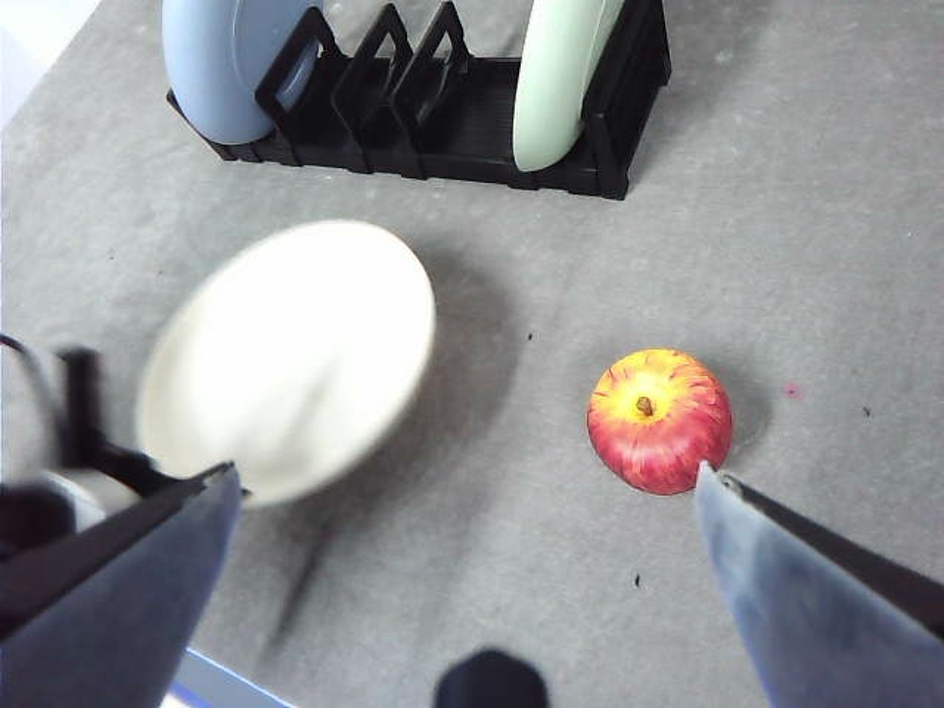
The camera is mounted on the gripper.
how much distance between gripper fingers and the apple
=> 21.0 cm
What is the lateral distance, with direction, from the gripper tips to the plate near 289,365?
=> left: 13.3 cm
Please estimate how far the plate near 289,365 lies ahead of the gripper tips along its pointing axis.
=> 30.9 cm
